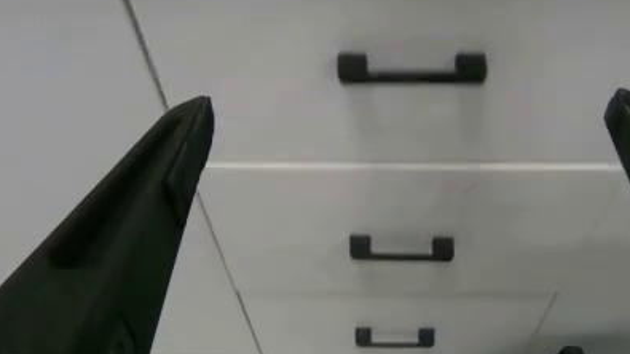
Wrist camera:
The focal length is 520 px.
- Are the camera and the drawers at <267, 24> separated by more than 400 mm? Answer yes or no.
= No
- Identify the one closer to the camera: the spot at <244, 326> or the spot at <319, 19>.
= spot at <319, 19>
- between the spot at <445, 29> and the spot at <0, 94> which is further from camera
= spot at <0, 94>
